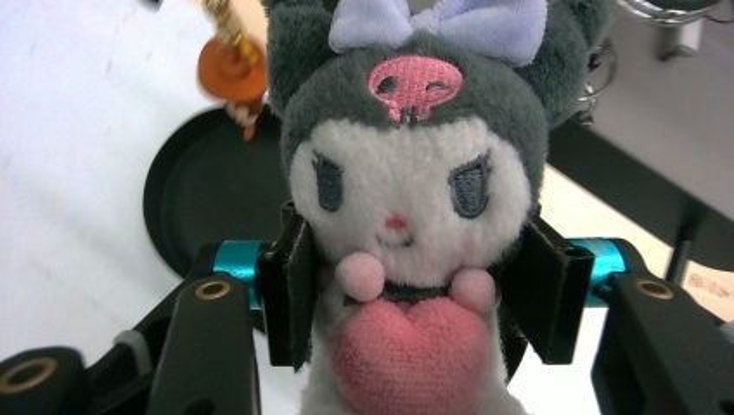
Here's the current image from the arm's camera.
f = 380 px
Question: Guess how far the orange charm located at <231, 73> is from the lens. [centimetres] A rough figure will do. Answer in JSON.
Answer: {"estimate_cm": 19}

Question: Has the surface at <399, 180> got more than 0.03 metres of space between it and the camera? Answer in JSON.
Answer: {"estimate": true}

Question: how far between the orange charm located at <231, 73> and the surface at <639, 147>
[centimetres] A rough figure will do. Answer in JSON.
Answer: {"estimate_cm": 133}

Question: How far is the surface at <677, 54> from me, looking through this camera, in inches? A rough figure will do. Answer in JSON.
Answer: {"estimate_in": 49}

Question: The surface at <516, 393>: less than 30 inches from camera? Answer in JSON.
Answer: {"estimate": true}

